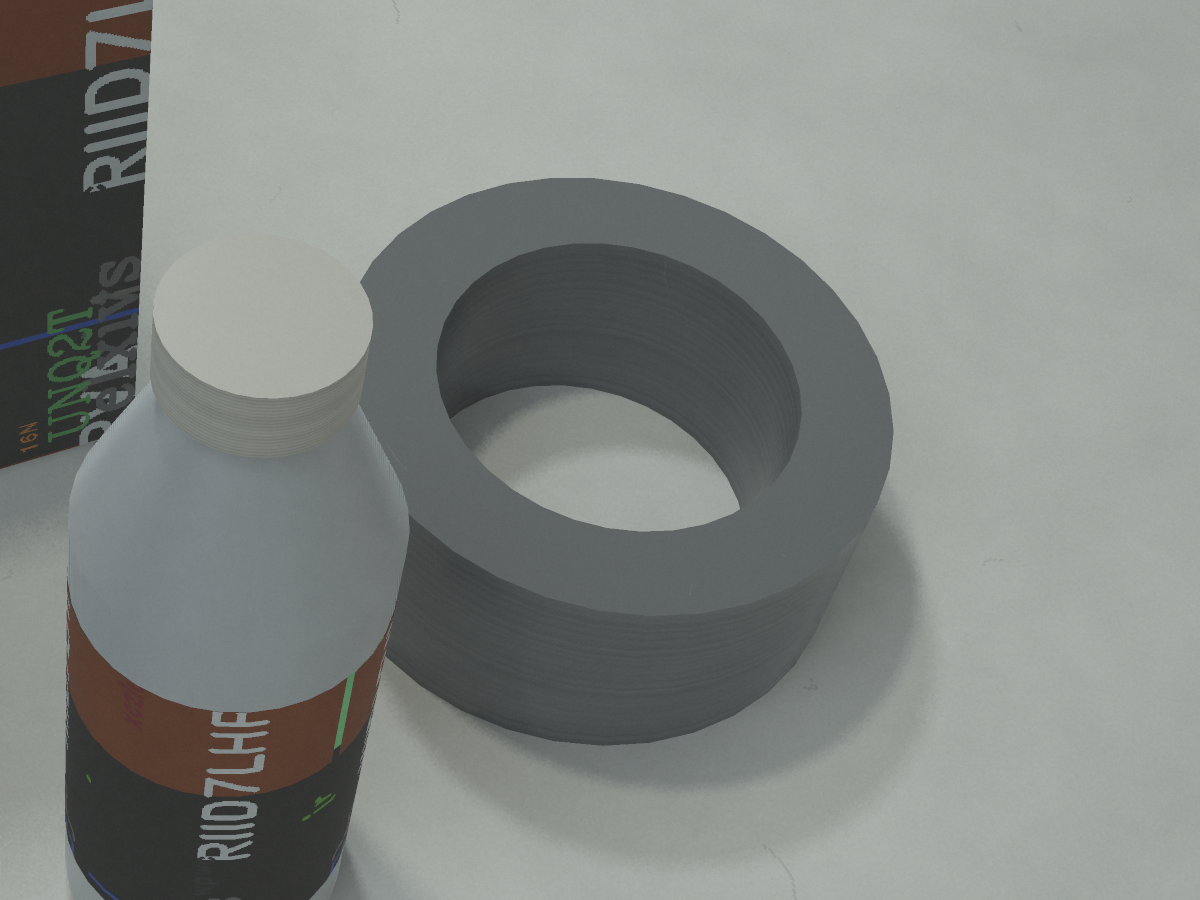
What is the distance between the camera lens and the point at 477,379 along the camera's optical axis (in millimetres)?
496

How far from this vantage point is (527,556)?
42.0 cm

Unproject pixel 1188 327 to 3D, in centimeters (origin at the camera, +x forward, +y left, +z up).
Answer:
(56.4, -15.0, 3.1)

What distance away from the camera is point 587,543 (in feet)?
1.395

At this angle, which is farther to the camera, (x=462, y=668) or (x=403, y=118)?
(x=403, y=118)

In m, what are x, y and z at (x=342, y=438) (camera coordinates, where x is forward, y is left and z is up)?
(0.318, 0.037, 0.002)

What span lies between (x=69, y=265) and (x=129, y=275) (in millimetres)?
15

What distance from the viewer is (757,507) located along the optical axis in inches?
17.27

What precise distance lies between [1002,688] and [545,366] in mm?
125

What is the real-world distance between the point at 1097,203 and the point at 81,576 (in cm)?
34.1

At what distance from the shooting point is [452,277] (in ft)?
1.512

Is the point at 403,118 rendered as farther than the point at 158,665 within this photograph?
Yes

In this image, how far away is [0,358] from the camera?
0.440 meters

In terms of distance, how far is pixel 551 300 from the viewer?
0.487 metres

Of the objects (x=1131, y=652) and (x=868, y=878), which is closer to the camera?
(x=868, y=878)

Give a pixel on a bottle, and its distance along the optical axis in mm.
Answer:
(230, 589), 319 mm

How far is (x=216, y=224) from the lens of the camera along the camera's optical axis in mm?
522
